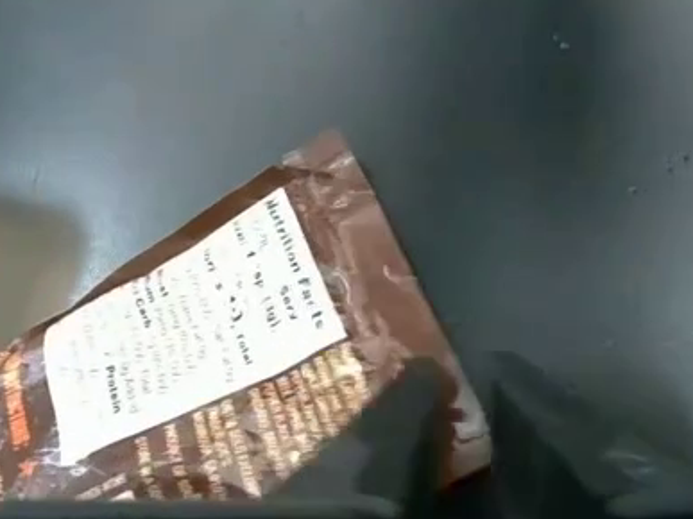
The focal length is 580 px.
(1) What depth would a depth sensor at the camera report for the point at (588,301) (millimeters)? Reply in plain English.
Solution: Looking through the camera, the point at (588,301) is about 92 millimeters away.
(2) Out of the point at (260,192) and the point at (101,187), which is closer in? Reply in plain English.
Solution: Between the point at (260,192) and the point at (101,187), the one that comes first in depth is the point at (260,192).
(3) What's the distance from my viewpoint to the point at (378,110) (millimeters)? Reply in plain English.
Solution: The camera is separated from the point at (378,110) by 120 millimeters.
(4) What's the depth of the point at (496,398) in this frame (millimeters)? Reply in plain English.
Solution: The photo places the point at (496,398) at a depth of 91 millimeters.
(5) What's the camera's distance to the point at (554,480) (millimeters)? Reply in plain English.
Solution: The z-distance from the camera to the point at (554,480) is 67 millimeters.
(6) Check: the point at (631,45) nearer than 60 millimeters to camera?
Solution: No.
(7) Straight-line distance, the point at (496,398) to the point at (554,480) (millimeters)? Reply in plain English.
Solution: The Euclidean distance from the point at (496,398) to the point at (554,480) measures 25 millimeters.
